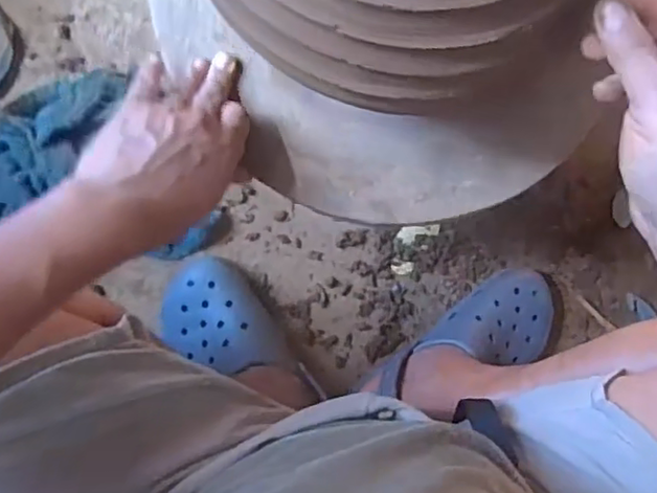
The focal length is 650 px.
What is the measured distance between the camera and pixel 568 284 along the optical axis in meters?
0.780

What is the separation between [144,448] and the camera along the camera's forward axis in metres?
0.504

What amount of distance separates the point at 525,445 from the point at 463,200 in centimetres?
20.3

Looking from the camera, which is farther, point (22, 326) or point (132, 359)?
point (132, 359)

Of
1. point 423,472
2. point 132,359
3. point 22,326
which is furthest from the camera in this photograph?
point 132,359

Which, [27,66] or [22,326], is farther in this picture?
[27,66]

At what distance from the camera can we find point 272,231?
2.645ft

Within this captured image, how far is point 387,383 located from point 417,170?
247mm

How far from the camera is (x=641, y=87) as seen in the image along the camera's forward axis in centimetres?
29.2

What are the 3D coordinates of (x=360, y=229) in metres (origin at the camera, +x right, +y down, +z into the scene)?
(0.044, -0.022, 0.796)

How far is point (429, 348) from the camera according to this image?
69.8cm

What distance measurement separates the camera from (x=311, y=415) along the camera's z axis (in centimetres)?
50.1

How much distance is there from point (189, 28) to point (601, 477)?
472 mm

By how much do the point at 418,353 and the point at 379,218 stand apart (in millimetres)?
219

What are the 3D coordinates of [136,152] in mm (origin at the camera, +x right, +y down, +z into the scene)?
(-117, -62, 448)

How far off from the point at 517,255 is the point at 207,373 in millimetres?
424

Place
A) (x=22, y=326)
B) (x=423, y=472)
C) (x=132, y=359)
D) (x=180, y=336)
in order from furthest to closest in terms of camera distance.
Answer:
(x=180, y=336) > (x=132, y=359) > (x=22, y=326) > (x=423, y=472)

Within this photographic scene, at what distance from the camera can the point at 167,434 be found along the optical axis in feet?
1.678

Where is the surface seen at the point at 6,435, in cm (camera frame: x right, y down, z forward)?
(-19.3, 11.6, 47.0)

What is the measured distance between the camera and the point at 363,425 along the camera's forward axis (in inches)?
17.22

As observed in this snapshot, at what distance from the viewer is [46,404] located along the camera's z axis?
0.479 meters

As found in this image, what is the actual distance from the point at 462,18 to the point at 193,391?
34.5cm
